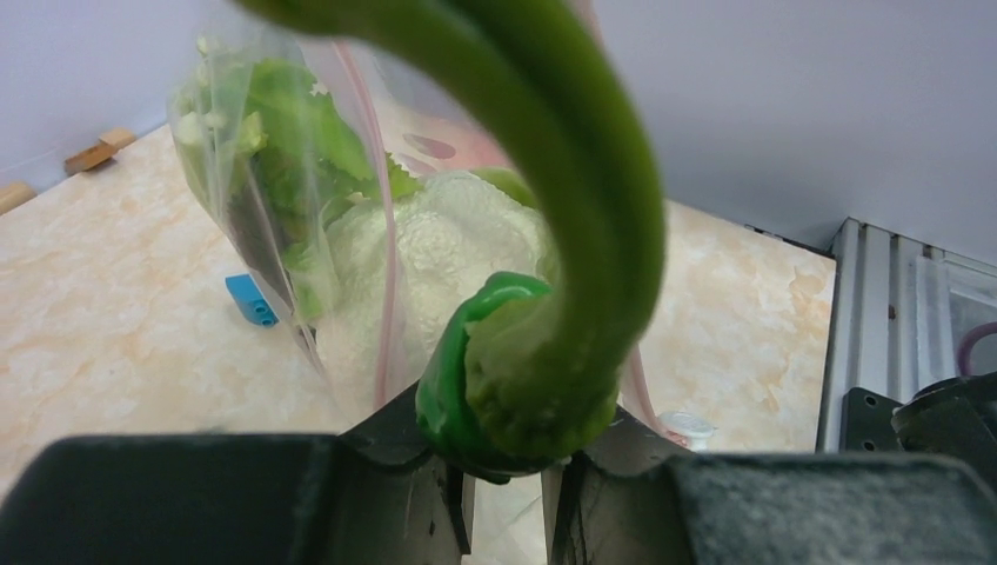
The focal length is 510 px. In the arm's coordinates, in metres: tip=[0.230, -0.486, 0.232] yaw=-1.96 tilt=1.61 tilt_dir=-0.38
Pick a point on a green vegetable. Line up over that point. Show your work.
Green vegetable: pixel (507, 52)
Spot straight below the gripper: (490, 553)
Error right in the image ≈ -0.004 m
Error up in the image ≈ -0.042 m (as if seen from straight overhead; perspective puts the point's pixel above the landing spot)
Image right, in the arm's axes = (cos(yaw), sin(yaw)) = (cos(-1.96), sin(-1.96)) = (-0.379, -0.925)
Image up, in the arm's axes = (-sin(yaw), cos(yaw)) = (0.925, -0.379)
Move = error right × image right + error up × image up = -0.004 × (-0.379, -0.925) + (-0.042) × (0.925, -0.379) = (-0.037, 0.020) m
Target = tip + move = (0.230, -0.486) + (-0.037, 0.020) = (0.193, -0.466) m
Distance to move = √((-0.037)² + 0.020²) = 0.042 m
Lined up before the move (within 0.02 m)? 0.042 ≥ 0.02, so no
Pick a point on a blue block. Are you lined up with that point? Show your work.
Blue block: pixel (247, 303)
Spot straight below the gripper: (490, 553)
Error right in the image ≈ -0.188 m
Error up in the image ≈ 0.158 m
Image right, in the arm's axes = (cos(yaw), sin(yaw)) = (cos(-1.96), sin(-1.96)) = (-0.379, -0.925)
Image up, in the arm's axes = (-sin(yaw), cos(yaw)) = (0.925, -0.379)
Move = error right × image right + error up × image up = -0.188 × (-0.379, -0.925) + 0.158 × (0.925, -0.379) = (0.217, 0.114) m
Target = tip + move = (0.230, -0.486) + (0.217, 0.114) = (0.447, -0.372) m
Distance to move = √(0.217² + 0.114²) = 0.245 m
Lined up (within 0.02 m)? 0.245 ≥ 0.02, so no
